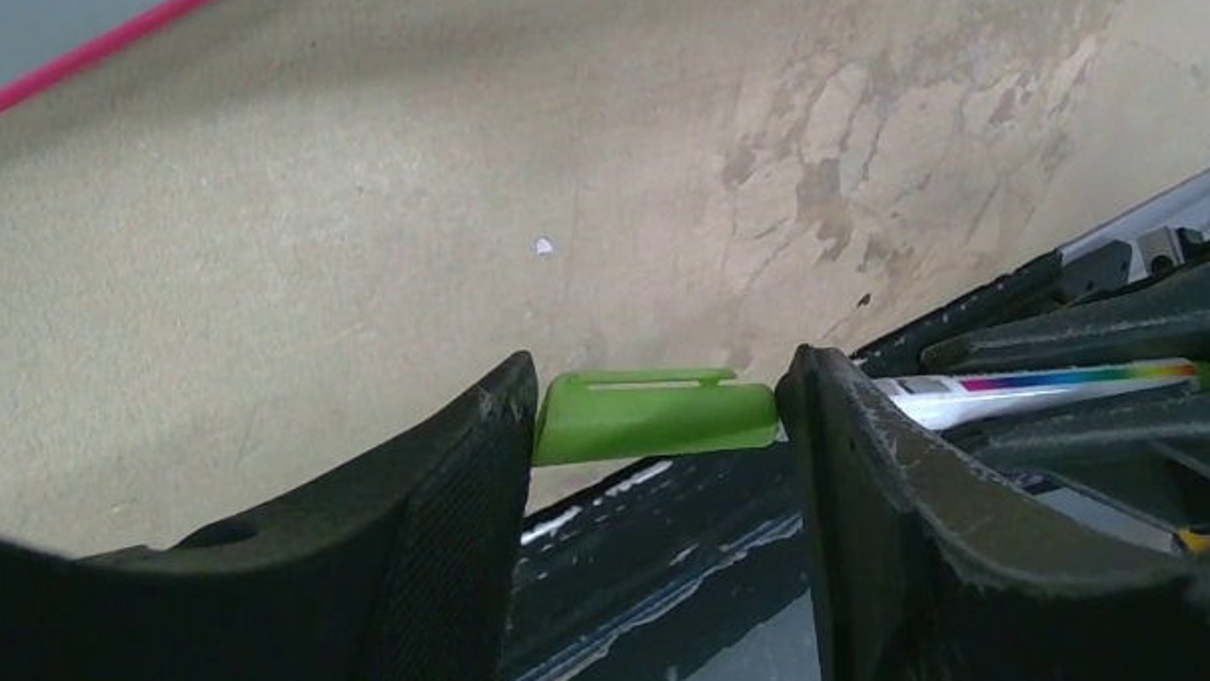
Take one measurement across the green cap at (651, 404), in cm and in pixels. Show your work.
Actual size ≈ 1.4 cm
Edge pixels: (649, 370), (656, 454)
Apparent size = sqrt((656 - 649)^2 + (454 - 370)^2) = 84 px
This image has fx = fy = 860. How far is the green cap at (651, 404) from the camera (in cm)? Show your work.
Distance from the camera = focal length * actual size / apparent size = 860 * 1.4 / 84 = 14.3 cm
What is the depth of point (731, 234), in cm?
31.9
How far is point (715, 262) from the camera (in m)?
0.32
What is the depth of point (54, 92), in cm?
17.7
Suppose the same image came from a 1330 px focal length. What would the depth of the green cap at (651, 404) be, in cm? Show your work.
Distance from the camera = focal length * actual size / apparent size = 1330 * 1.4 / 84 = 22.2 cm
